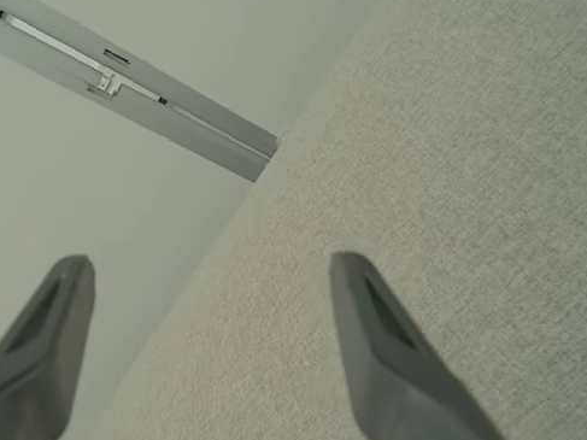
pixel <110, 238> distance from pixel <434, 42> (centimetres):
61.1
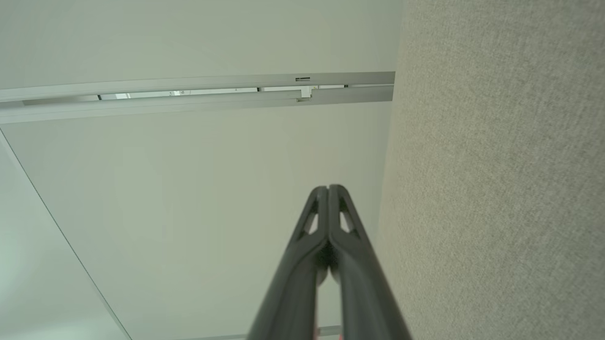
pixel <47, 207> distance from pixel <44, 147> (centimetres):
20.1
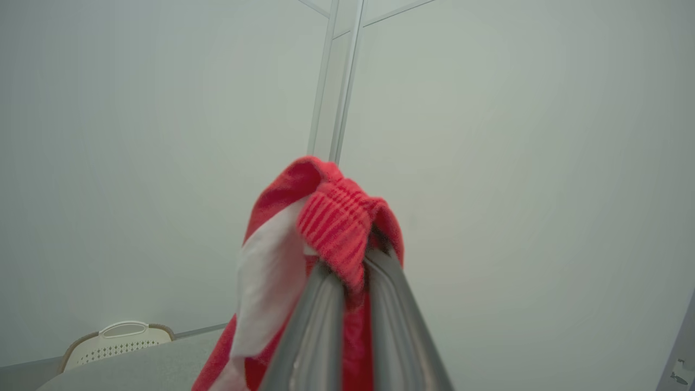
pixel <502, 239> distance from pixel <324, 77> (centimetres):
84.8
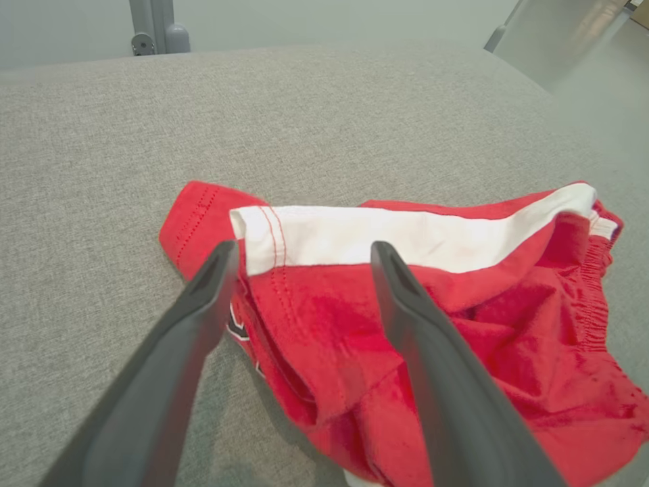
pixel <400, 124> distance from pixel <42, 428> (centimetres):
32.0
